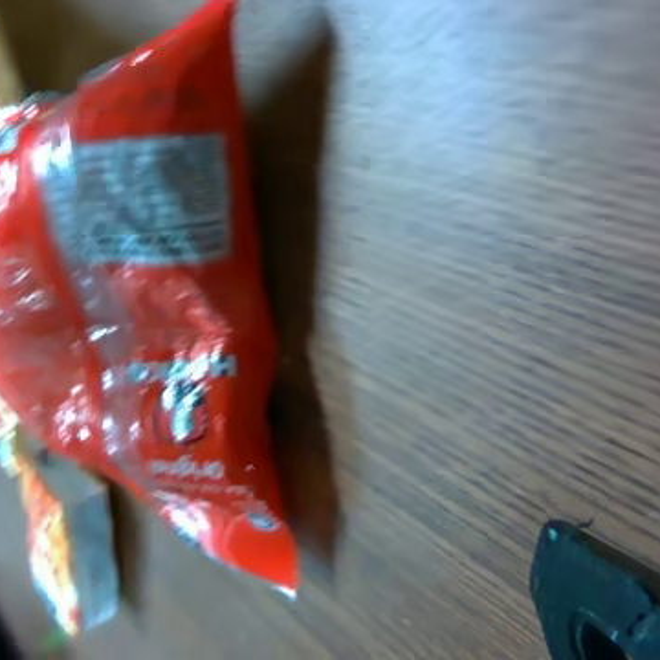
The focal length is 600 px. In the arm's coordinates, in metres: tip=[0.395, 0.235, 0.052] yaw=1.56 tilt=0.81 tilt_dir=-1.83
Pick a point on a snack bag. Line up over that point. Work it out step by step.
Snack bag: pixel (96, 228)
Where the gripper would land: (446, 432)
Offset right in the picture ≈ -0.074 m
Offset up in the picture ≈ 0.045 m
Picture right, in the arm's axes = (cos(yaw), sin(yaw)) = (cos(1.56), sin(1.56)) = (0.011, 1.000)
Picture up, in the arm's axes = (-sin(yaw), cos(yaw)) = (-1.000, 0.011)
Move = offset right * picture right + offset up * picture up = -0.074 * (0.011, 1.000) + 0.045 * (-1.000, 0.011) = (-0.046, -0.074) m
Target = tip + move = (0.395, 0.235) + (-0.046, -0.074) = (0.349, 0.161) m
Length of the move = sqrt((-0.046)^2 + (-0.074)^2) = 0.087 m
Lined up before the move (within 0.02 m)? 0.087 >= 0.02, so no
